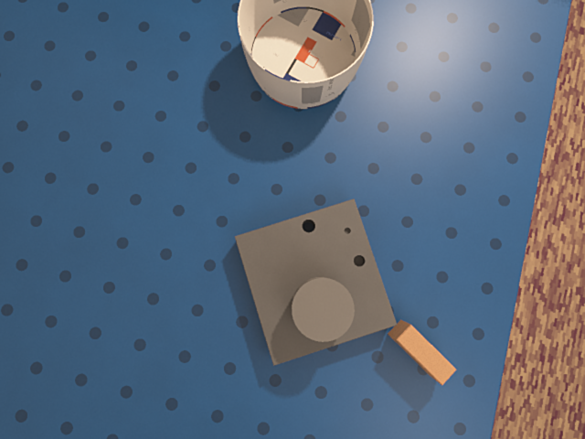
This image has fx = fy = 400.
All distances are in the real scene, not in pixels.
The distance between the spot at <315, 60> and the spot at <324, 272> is 0.201 meters.
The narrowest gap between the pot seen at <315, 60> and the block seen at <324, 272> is 0.093 meters.
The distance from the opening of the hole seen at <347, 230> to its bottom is 0.004 meters.
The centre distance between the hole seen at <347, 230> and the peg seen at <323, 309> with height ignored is 0.068 meters.
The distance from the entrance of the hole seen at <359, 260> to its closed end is 0.009 meters.
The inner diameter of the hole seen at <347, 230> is 0.006 meters.
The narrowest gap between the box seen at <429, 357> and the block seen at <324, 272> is 0.006 meters.
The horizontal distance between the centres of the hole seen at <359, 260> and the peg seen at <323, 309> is 0.050 meters.
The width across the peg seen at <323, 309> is 0.048 meters.
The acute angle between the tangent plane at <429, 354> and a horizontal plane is 0°.
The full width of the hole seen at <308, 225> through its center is 0.012 meters.
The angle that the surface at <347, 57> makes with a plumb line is 90°.
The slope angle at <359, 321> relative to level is 0°.
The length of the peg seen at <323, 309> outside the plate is 0.031 meters.
